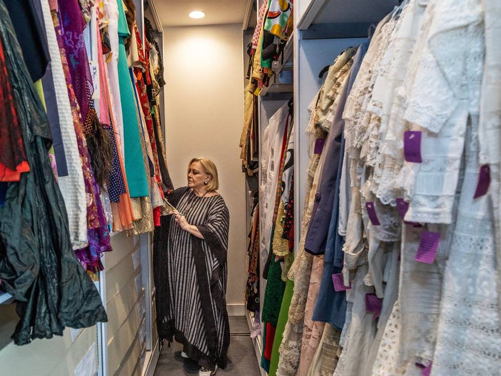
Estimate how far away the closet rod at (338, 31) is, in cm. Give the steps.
Endpoints: (300, 32), (374, 29)
Actual size: about 26.4 cm
Size in pixels = sqrt((374 - 300)^2 + (32 - 29)^2) = 74 px
Focal length: about 400 px
Depth = focal length * actual size / size in pixels = 400 * 26.4 / 74 = 142.7 cm
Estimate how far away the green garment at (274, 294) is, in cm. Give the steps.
Endpoints: (279, 259), (271, 325)
Actual size: about 30.9 cm
Size in pixels = sqrt((279 - 271)^2 + (325 - 259)^2) = 66 px
Depth = focal length * actual size / size in pixels = 400 * 30.9 / 66 = 187.3 cm
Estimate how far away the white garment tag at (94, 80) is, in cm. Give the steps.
Endpoints: (93, 61), (96, 101)
Actual size: about 11.4 cm
Size in pixels = sqrt((96 - 93)^2 + (101 - 61)^2) = 40 px
Depth = focal length * actual size / size in pixels = 400 * 11.4 / 40 = 114.0 cm
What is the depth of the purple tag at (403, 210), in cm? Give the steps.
Endpoints: (403, 198), (403, 219)
Actual size: about 3.8 cm
Size in pixels = 219 - 198 = 21 px
Depth = focal length * actual size / size in pixels = 400 * 3.8 / 21 = 72.4 cm
